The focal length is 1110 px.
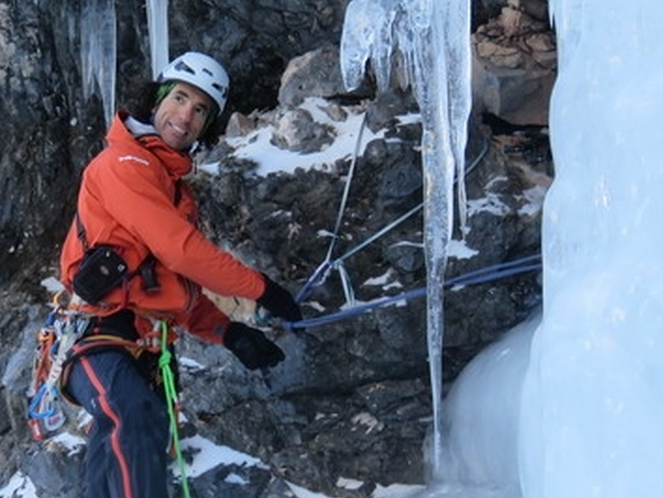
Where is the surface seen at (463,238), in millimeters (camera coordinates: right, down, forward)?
(527, -43, 4627)

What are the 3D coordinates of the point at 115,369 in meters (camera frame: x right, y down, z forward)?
(-0.76, 0.43, 3.88)

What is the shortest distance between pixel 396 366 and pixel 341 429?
1.17ft

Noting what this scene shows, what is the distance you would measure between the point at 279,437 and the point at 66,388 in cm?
114

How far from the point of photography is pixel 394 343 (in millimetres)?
4696

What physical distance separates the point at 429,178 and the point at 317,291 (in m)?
1.09

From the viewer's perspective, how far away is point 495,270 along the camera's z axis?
443cm

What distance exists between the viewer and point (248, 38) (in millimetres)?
5982

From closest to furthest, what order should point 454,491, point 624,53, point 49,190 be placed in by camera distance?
point 624,53
point 454,491
point 49,190

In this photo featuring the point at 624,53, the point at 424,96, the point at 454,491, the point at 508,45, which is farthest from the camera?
the point at 508,45

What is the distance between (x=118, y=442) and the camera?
12.2 ft

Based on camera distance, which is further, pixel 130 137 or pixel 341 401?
pixel 341 401

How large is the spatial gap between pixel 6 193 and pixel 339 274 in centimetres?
293

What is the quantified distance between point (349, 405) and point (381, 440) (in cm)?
20

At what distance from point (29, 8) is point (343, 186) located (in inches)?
104

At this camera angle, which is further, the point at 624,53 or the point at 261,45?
the point at 261,45

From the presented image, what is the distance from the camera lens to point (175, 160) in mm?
4073

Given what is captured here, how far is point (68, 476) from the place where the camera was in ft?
17.7

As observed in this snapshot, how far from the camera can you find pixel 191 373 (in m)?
4.99

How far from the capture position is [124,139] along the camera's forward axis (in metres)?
3.95

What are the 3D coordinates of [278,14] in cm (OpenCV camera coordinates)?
(-28, -124, 585)

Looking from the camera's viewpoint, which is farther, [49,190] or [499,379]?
[49,190]

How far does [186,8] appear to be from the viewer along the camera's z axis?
19.4 feet
